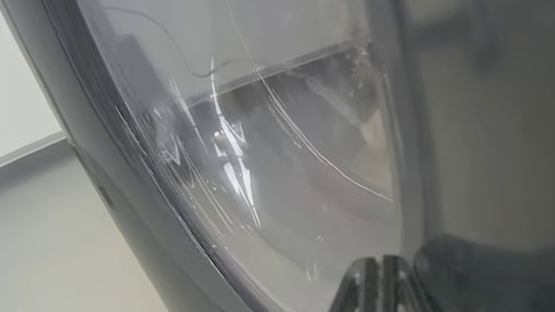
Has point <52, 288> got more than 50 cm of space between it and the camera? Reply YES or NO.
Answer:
YES
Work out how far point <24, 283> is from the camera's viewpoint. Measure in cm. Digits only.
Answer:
89
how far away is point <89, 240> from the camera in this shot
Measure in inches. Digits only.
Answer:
38
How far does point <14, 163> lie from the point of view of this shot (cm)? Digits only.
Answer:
127
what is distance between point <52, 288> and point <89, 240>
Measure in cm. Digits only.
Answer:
12
